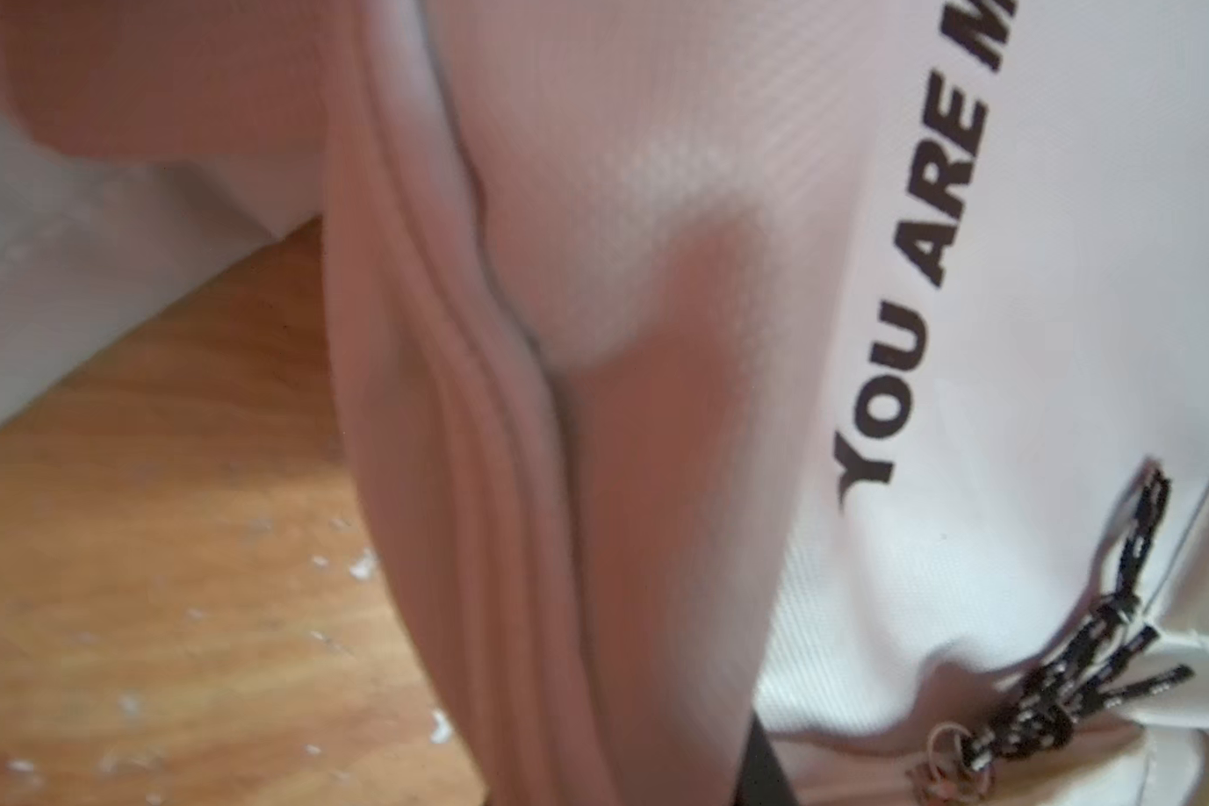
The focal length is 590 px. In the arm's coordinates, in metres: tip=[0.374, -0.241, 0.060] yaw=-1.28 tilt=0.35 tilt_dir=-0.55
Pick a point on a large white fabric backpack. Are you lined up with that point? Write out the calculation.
Large white fabric backpack: at (895, 205)
Where the gripper would land: (579, 545)
Offset right in the picture ~ 0.068 m
Offset up in the picture ~ 0.070 m
Picture right, in the arm's axes = (cos(yaw), sin(yaw)) = (cos(-1.28), sin(-1.28)) = (0.287, -0.958)
Picture up, in the arm's axes = (-sin(yaw), cos(yaw)) = (0.958, 0.287)
Move = offset right * picture right + offset up * picture up = 0.068 * (0.287, -0.958) + 0.070 * (0.958, 0.287) = (0.087, -0.045) m
Goal = tip + move = (0.374, -0.241) + (0.087, -0.045) = (0.461, -0.286) m
Distance to move = sqrt(0.087**2 + (-0.045)**2) = 0.098 m
Lined up (within 0.02 m)? 0.098 >= 0.02, so no
